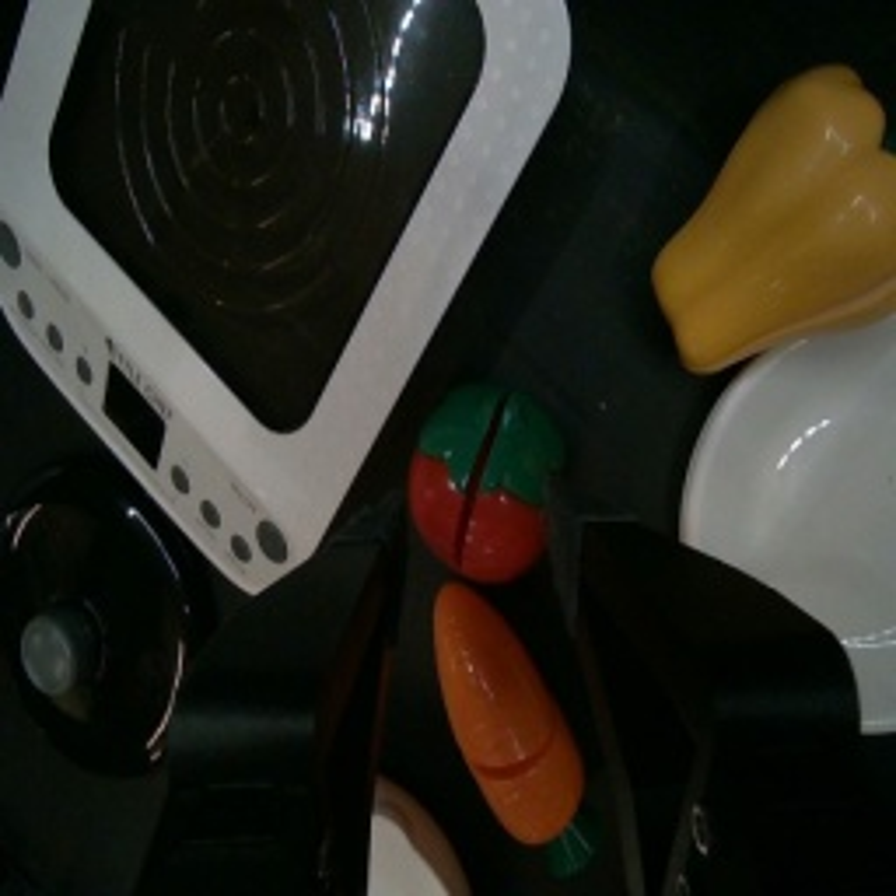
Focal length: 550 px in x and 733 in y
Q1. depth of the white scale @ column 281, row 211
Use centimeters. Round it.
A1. About 18 centimeters.

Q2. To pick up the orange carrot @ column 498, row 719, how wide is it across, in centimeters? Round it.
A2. About 3 centimeters.

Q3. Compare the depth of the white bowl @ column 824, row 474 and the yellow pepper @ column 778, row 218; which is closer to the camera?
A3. The yellow pepper.

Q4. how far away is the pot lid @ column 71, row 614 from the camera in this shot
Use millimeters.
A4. About 228 millimeters.

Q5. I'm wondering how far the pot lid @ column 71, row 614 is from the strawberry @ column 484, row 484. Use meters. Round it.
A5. About 0.19 meters.

